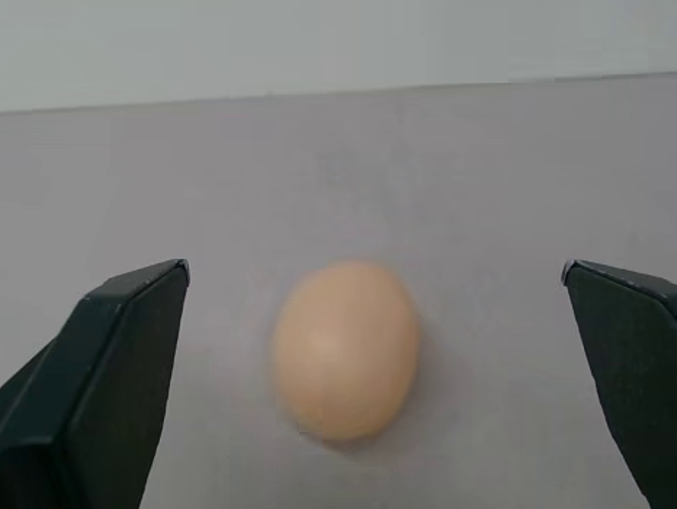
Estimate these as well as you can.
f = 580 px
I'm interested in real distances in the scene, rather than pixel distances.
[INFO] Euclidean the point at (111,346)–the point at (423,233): 14.3 cm
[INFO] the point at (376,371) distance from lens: 13.6 cm
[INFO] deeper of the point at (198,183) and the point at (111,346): the point at (198,183)
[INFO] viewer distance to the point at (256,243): 19.2 cm
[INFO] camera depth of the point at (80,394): 6.1 cm
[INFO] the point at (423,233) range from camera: 19.8 cm
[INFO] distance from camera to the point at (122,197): 20.2 cm
